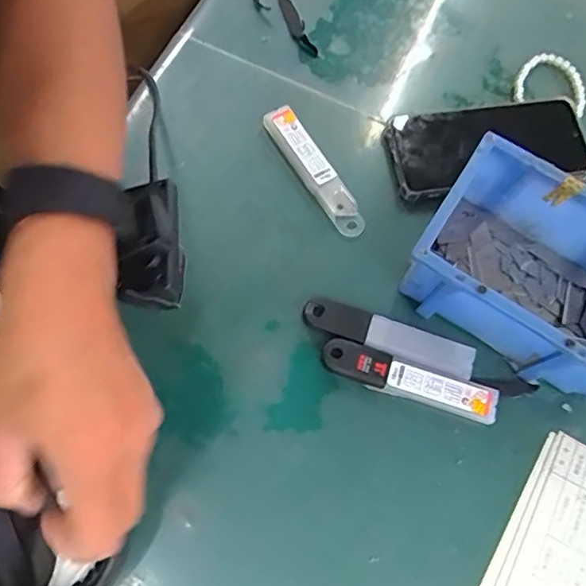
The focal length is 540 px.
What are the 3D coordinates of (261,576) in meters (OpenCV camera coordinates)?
(-0.021, 0.185, 0.350)

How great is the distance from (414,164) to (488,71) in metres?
0.140

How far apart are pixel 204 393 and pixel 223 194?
171mm

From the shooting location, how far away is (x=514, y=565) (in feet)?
1.203

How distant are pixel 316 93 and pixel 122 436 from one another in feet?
1.189

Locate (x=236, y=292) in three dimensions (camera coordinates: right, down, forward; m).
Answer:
(-0.044, 0.000, 0.418)

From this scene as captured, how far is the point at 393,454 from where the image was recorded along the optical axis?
38.6 cm

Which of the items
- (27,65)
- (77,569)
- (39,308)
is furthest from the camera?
(77,569)

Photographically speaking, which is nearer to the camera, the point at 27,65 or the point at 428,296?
the point at 27,65

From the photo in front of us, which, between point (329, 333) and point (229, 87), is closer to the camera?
point (329, 333)

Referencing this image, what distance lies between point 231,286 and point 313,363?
87mm

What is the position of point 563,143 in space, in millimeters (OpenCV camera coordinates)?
(230, -127, 475)

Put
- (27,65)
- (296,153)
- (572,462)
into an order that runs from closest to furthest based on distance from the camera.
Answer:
(27,65)
(572,462)
(296,153)

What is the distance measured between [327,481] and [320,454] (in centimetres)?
1.9

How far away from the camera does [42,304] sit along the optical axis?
21.8 cm

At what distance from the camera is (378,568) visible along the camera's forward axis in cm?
36.0

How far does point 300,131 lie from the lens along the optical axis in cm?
45.7

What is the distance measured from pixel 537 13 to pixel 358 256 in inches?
13.27

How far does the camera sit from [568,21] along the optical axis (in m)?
0.543

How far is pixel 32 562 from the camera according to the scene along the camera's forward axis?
0.930 ft

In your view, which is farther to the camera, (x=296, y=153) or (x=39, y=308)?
(x=296, y=153)

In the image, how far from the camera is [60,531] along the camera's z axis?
0.232 meters

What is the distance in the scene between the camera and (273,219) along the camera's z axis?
17.57 inches
